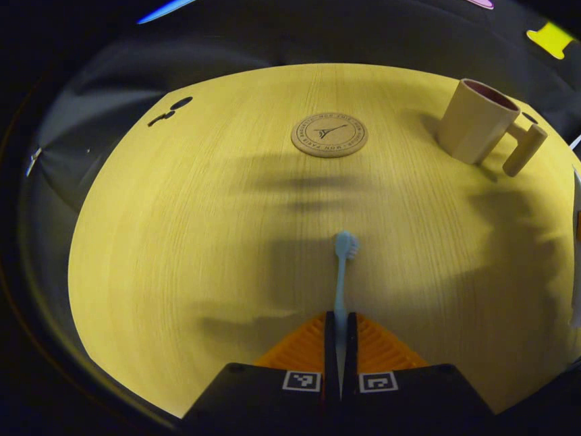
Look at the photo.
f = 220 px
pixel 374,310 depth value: 13.9 centimeters
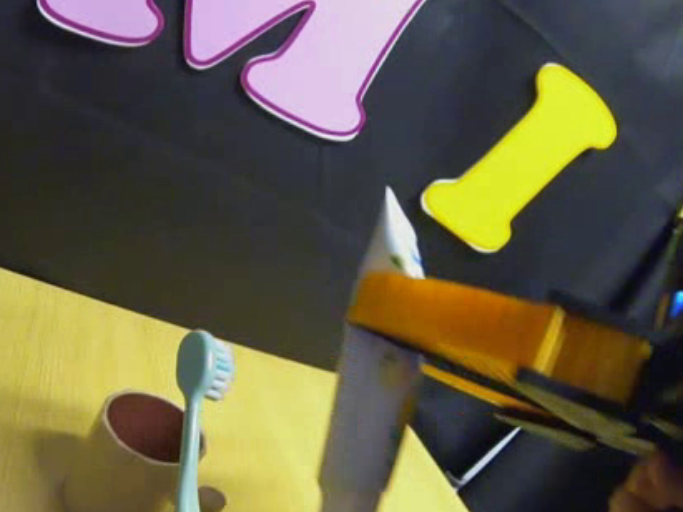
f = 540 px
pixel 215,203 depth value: 58.7 centimeters
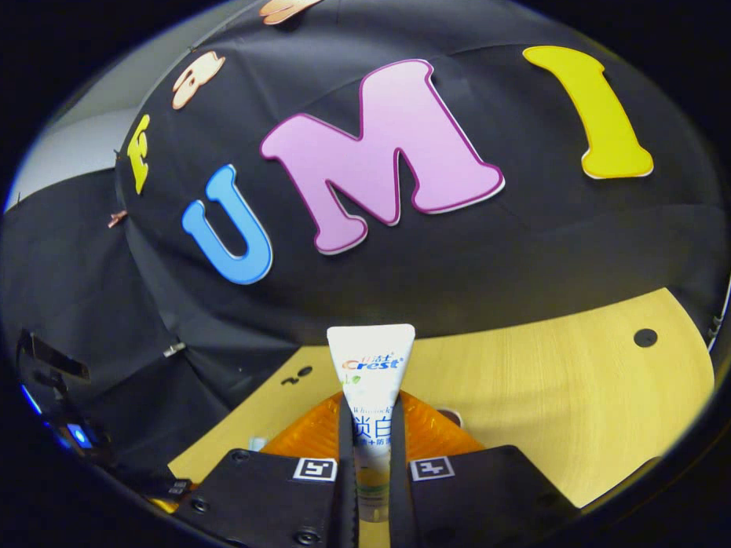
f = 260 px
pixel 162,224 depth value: 66.6 centimeters
